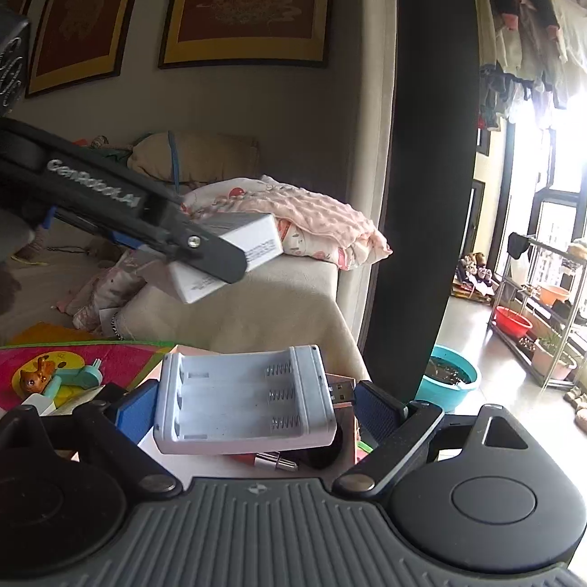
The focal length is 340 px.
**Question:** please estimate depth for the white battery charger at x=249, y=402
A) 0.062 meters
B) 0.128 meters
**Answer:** B

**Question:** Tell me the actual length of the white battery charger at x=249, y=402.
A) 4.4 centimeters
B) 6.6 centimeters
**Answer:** B

